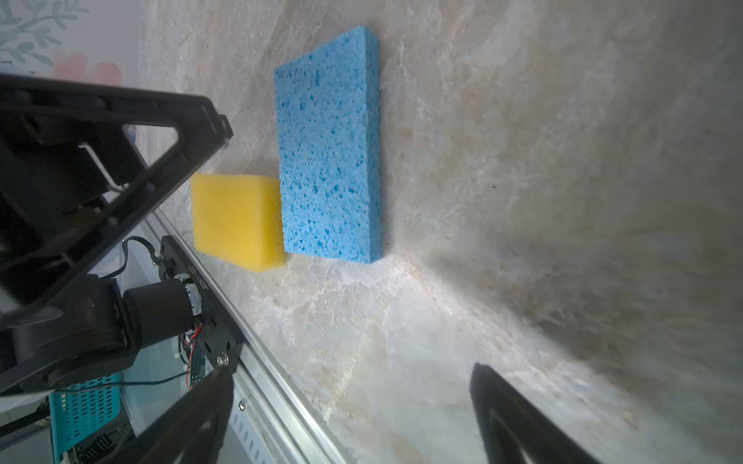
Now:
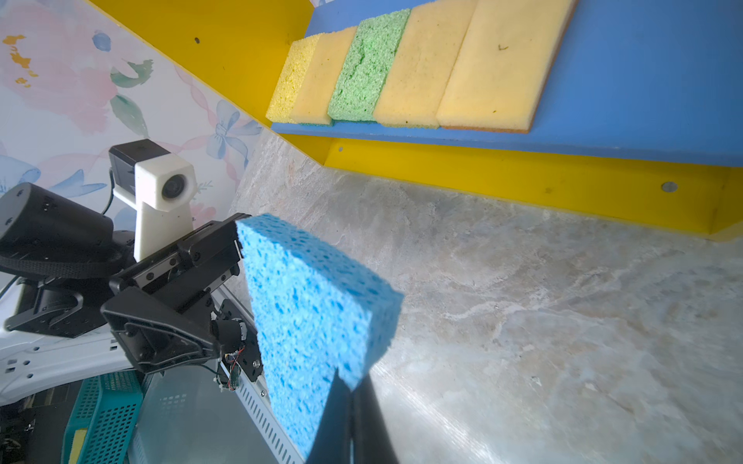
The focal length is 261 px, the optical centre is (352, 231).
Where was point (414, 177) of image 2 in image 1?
out of view
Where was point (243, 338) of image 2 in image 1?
[195, 311]
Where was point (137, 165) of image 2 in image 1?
moved
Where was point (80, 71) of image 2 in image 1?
out of view
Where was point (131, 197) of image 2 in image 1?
moved
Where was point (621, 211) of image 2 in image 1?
out of view
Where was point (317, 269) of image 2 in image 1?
moved
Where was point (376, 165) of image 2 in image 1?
out of view
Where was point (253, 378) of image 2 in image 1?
[224, 378]
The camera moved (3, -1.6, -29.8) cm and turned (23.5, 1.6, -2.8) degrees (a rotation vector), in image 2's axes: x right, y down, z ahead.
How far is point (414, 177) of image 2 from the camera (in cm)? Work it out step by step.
Same point in image 1: out of view, so can't triangulate
Depth ≈ 39.8 cm
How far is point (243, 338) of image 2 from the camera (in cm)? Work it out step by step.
Same point in image 1: (195, 311)
Lens distortion: small, but non-square pixels can throw off triangulation
Depth ≈ 53.9 cm
